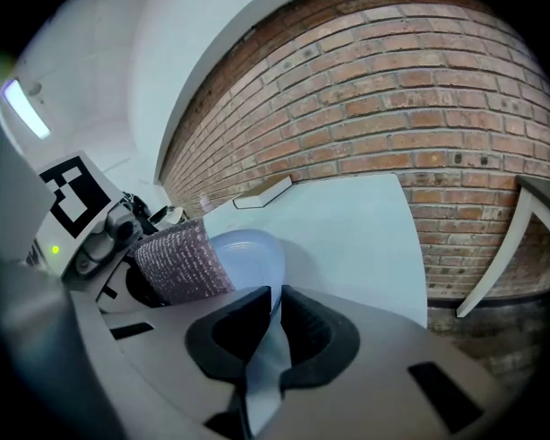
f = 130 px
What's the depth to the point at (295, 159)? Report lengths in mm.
Roughly 530 mm from the viewpoint.

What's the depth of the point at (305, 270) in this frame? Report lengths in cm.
The camera is 17.1 cm from the point at (305, 270).

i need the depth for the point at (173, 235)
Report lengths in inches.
It's roughly 3.2 in from the lens.

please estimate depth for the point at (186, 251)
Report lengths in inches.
I'd say 3.3 in.

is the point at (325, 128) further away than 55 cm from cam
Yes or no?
No.

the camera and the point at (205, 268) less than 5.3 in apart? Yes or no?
Yes.

